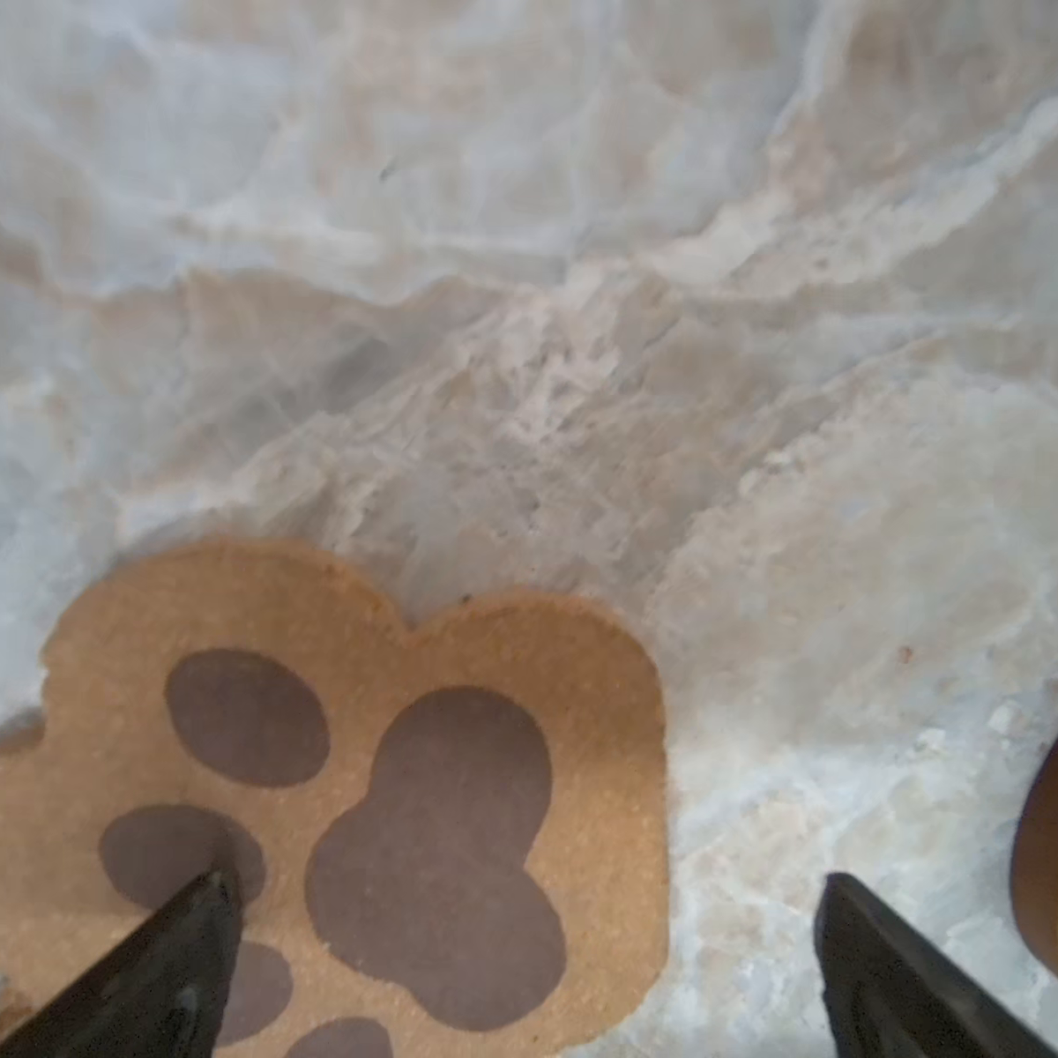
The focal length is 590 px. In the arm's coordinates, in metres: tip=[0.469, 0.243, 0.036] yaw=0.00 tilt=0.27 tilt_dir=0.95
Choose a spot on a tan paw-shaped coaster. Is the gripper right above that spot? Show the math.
Tan paw-shaped coaster: at (428, 777)
Spot straight below the gripper: (495, 862)
Gap right in the picture ≈ -0.012 m
Gap up in the picture ≈ 0.018 m
Picture right, in the arm's axes = (cos(yaw), sin(yaw)) = (cos(0.00), sin(0.00)) = (1.000, 0.000)
Picture up, in the arm's axes = (-sin(yaw), cos(yaw)) = (0.000, 1.000)
Move = gap right × picture right + gap up × picture up = -0.012 × (1.000, 0.000) + 0.018 × (0.000, 1.000) = (-0.012, 0.018) m
New position = tip + move = (0.469, 0.243) + (-0.012, 0.018) = (0.457, 0.261) m
Distance to move = √((-0.012)² + 0.018²) = 0.022 m
Lined up (within 0.02 m)? 0.022 ≥ 0.02, so no
